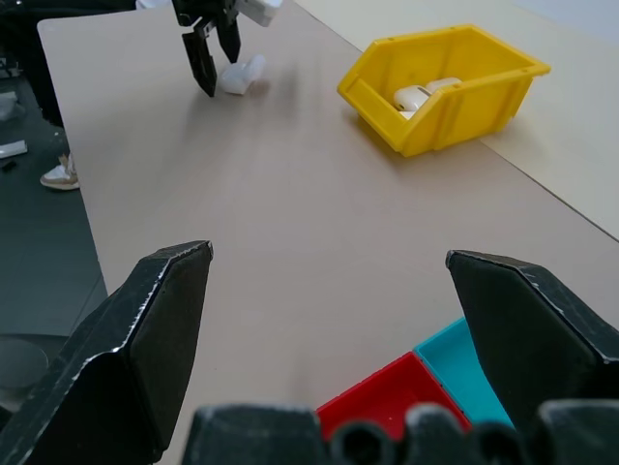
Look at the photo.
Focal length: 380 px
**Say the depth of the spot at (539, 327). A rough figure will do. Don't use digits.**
sixty-seven millimetres

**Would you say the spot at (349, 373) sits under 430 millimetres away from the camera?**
yep

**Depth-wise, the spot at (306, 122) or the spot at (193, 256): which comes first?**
the spot at (193, 256)

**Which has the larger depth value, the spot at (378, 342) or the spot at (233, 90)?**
the spot at (233, 90)

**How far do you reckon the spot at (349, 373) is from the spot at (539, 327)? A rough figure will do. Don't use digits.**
one hundred seventy-nine millimetres

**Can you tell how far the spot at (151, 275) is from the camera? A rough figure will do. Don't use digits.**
seventy millimetres

